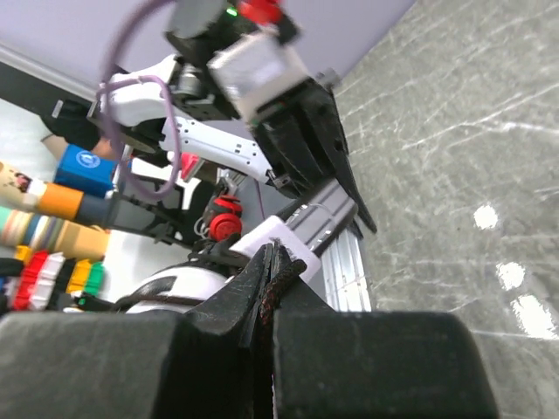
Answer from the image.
[request] What distance separates pixel <44, 306> from the camera? Round it. Spell it out.
[reply] One hundred ninety-eight centimetres
[request] How far back from the lens is pixel <463, 400>? Round it. Spell it out.
[reply] Three centimetres
[request] Tell me the distance from the camera to pixel <488, 125>. Round it. Spell it out.
[reply] Forty-six centimetres
[request] Along the viewing direction, how far away is pixel <51, 83>? Round it. Spell it out.
[reply] Seventy-five centimetres
[request] Depth reading at pixel <66, 234>? Round it. Spell it out.
[reply] Two hundred thirty-two centimetres
